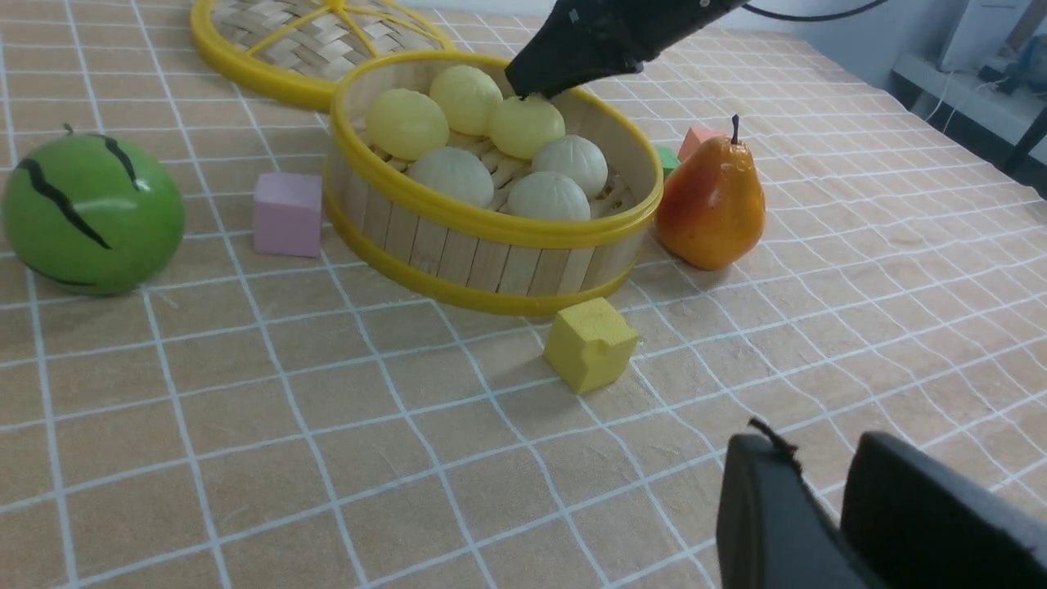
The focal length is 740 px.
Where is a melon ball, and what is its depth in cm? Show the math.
Location: (92, 214)
Edge pixels: (58, 281), (127, 142)
Size in pixels = √((127 - 58)² + (281 - 142)²) = 155 px
Physical size ≈ 7.1 cm
Depth = focal length · physical size / size in pixels = 740 · 7.1 / 155 = 33.9 cm
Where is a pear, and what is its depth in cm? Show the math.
Location: (709, 204)
Edge pixels: (664, 247), (757, 170)
Size in pixels = √((757 - 664)² + (247 - 170)²) = 121 px
Physical size ≈ 8.1 cm
Depth = focal length · physical size / size in pixels = 740 · 8.1 / 121 = 49.5 cm
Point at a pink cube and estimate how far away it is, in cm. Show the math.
Location: (288, 214)
Edge pixels: (287, 173), (287, 254)
Size in pixels = 254 - 173 = 81 px
Physical size ≈ 4.7 cm
Depth = focal length · physical size / size in pixels = 740 · 4.7 / 81 = 42.9 cm
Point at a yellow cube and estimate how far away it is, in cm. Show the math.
Location: (590, 344)
Edge pixels: (558, 373), (621, 314)
Size in pixels = √((621 - 558)² + (373 - 314)²) = 86 px
Physical size ≈ 4.8 cm
Depth = focal length · physical size / size in pixels = 740 · 4.8 / 86 = 41.3 cm
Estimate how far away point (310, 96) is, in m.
0.553
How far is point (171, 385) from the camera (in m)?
0.339
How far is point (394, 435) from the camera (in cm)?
35.2
